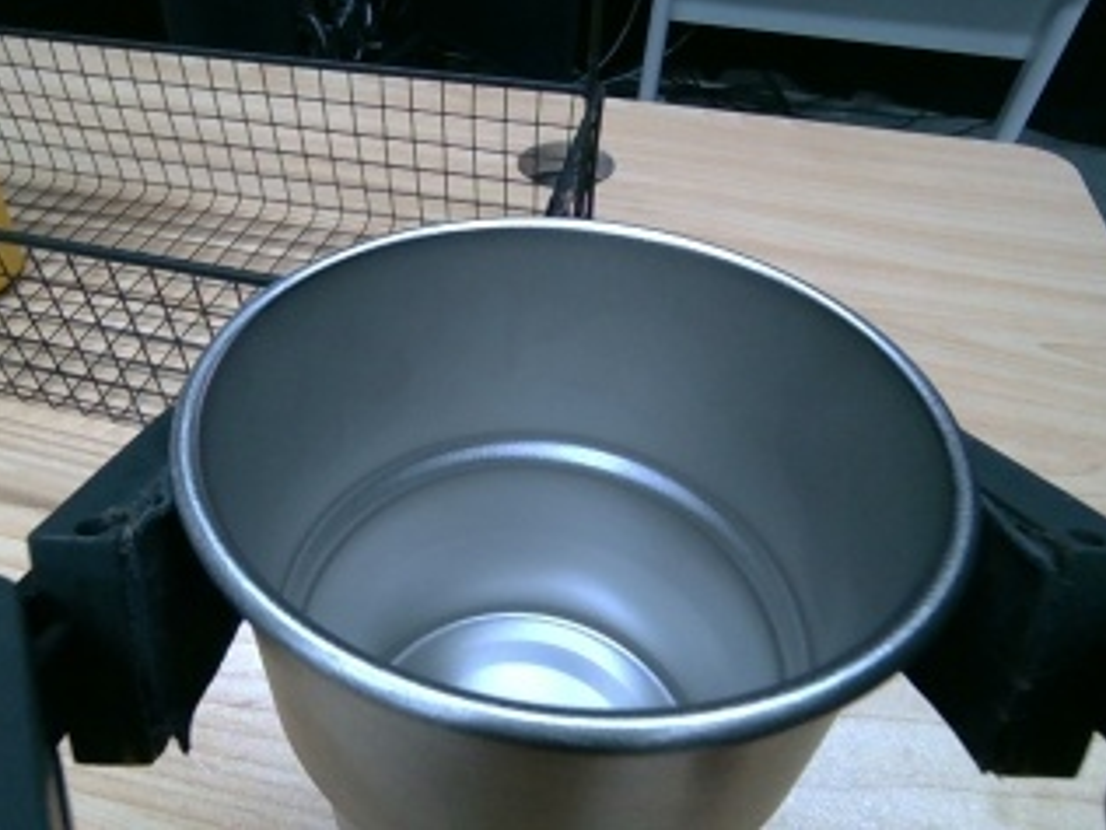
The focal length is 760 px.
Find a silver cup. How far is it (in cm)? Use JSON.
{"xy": [575, 488], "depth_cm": 11.9}
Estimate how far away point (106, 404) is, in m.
0.273
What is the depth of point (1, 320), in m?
0.307
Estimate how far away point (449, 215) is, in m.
0.358
